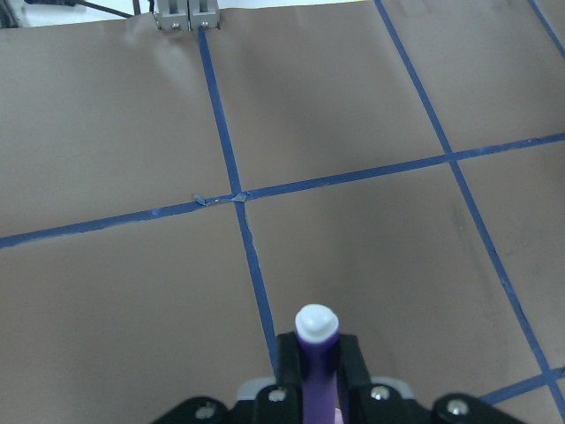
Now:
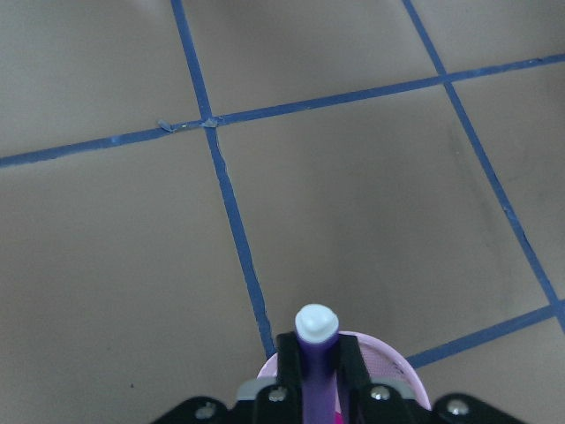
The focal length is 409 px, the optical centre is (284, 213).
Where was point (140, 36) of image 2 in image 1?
[179, 116]
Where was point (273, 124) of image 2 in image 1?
[295, 199]
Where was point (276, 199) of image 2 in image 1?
[297, 269]
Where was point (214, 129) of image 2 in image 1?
[243, 203]
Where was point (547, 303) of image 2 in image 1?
[540, 372]
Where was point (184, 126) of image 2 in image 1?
[216, 201]
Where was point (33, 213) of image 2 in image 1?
[83, 279]
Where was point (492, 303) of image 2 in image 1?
[489, 372]
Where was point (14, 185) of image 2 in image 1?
[66, 253]
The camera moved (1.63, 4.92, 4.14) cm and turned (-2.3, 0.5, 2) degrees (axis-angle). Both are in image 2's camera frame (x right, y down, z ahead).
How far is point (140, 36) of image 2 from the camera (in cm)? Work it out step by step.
Same point in image 1: (179, 116)
Lens distortion: small
Without the rotation = (179, 116) rotated by (2.3, -0.5, -2) degrees = (170, 102)
Parallax in y = 102 - 36 = 66 px
Pixels from centre = 102 - 213 = -111 px
Depth = (focal length · move down - pixels from centre · move ahead) / parallax = (409 · 4.92 - (-111) · 4.14) / 66 = (2012.28 - (-459.54)) / 66 = 2471.82 / 66 = 37.5 cm
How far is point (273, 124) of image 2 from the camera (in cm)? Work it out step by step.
Same point in image 1: (295, 199)
Lens distortion: small
Without the rotation = (295, 199) rotated by (2.3, -0.5, -2) degrees = (291, 182)
Parallax in y = 182 - 124 = 58 px
Pixels from centre = 182 - 213 = -31 px
Depth = (focal length · move down - pixels from centre · move ahead) / parallax = (409 · 4.92 - (-31) · 4.14) / 58 = (2012.28 - (-128.34)) / 58 = 2140.62 / 58 = 36.9 cm
